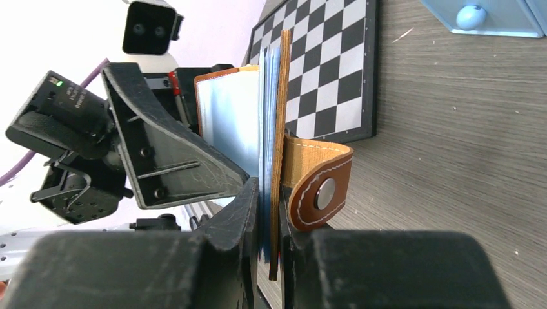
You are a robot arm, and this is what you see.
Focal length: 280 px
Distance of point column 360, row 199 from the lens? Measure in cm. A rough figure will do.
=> Approximately 30 centimetres
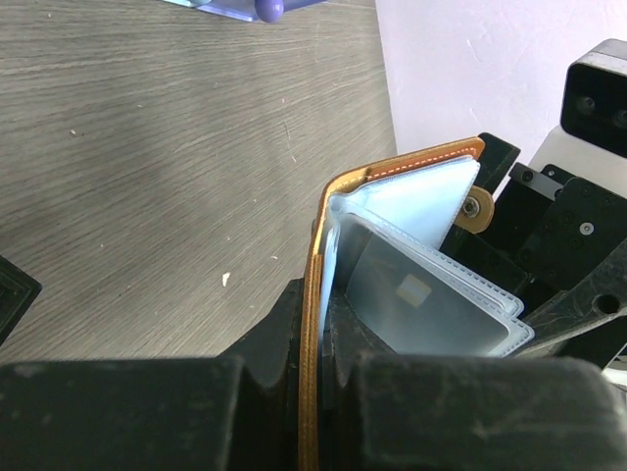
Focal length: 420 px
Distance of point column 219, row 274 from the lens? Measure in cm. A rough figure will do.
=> Approximately 28 centimetres
